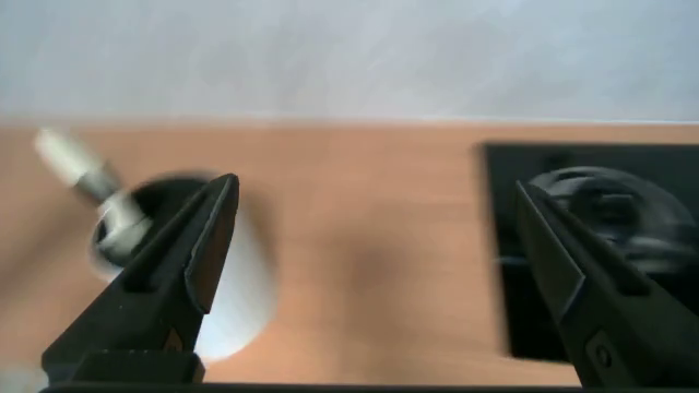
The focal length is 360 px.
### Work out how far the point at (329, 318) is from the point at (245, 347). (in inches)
Around 4.7in.

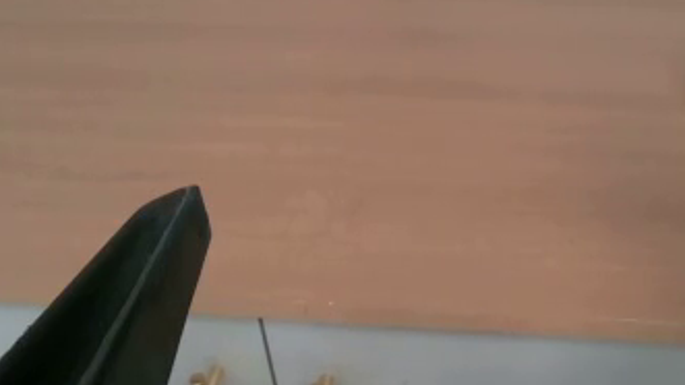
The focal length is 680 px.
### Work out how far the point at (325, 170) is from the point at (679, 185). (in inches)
Around 10.0in.

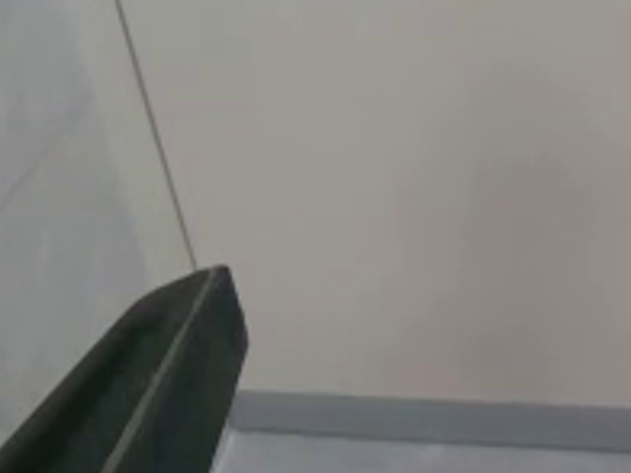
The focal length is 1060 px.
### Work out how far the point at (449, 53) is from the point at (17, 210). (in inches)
Around 11.3in.

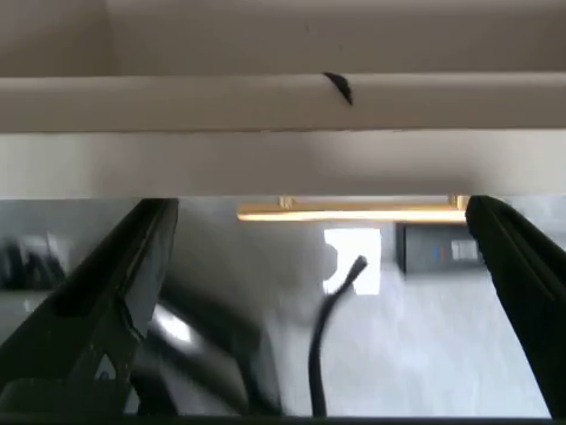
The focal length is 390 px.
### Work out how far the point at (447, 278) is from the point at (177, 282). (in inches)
Around 19.1in.

